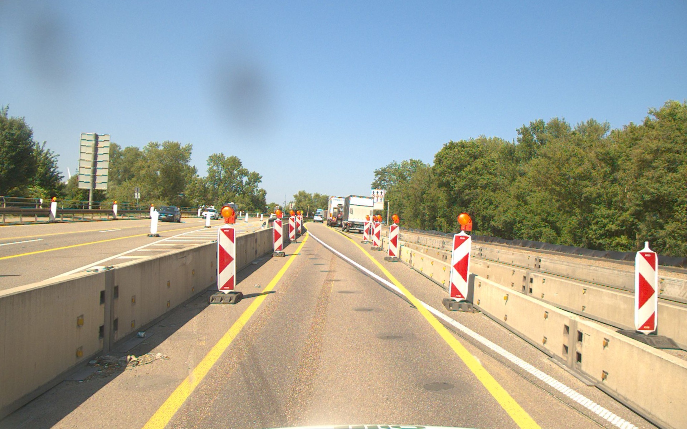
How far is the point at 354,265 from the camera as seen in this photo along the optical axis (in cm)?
1660

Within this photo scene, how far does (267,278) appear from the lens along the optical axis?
43.4 ft

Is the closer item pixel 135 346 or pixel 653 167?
pixel 135 346

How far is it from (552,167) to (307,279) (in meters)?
29.7

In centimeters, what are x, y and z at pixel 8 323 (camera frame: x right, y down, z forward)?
(-245, 77, 415)

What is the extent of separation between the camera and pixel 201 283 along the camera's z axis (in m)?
10.3

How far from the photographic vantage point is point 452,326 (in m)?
7.83

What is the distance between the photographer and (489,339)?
7078 millimetres

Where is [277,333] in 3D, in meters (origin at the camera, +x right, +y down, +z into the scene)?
(-0.90, 1.46, 7.26)

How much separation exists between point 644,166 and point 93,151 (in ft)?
157

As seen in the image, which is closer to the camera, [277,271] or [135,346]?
[135,346]

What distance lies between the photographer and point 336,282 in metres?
12.4

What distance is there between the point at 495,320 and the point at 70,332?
19.2 feet

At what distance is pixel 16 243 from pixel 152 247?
4.41 m

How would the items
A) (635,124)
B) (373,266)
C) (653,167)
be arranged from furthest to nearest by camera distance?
(635,124) > (653,167) > (373,266)

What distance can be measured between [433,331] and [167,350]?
10.8 feet

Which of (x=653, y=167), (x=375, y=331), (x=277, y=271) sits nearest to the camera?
(x=375, y=331)

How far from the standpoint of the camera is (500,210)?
49001 millimetres

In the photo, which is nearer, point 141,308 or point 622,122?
point 141,308

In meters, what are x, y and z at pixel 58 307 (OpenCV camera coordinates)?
(-2.46, 0.78, 4.88)

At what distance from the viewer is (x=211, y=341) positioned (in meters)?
6.80

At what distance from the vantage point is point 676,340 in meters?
7.59

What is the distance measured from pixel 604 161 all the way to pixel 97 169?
149 feet
